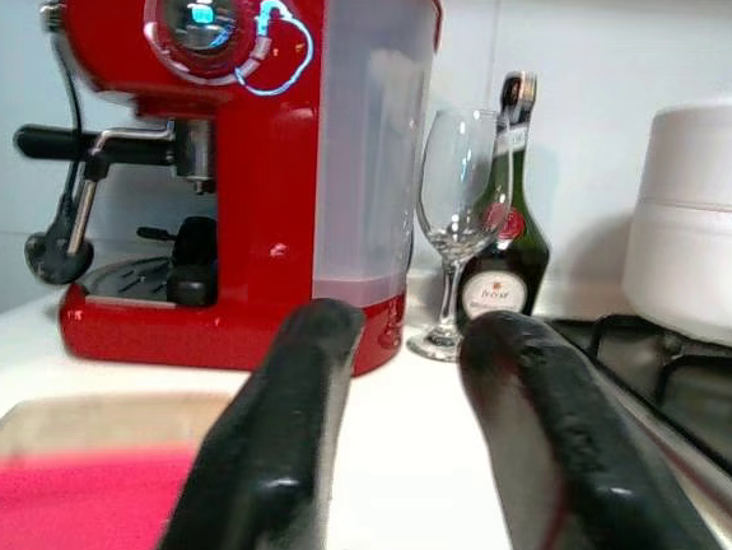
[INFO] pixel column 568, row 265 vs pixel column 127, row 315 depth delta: 22.7 cm
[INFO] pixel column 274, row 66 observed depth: 33.2 cm
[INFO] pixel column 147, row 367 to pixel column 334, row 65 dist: 24.7 cm
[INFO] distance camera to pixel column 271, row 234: 35.7 cm
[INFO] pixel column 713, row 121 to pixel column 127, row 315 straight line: 44.0 cm
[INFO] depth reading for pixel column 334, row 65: 33.5 cm
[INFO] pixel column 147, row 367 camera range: 37.1 cm
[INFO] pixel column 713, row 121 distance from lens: 36.5 cm
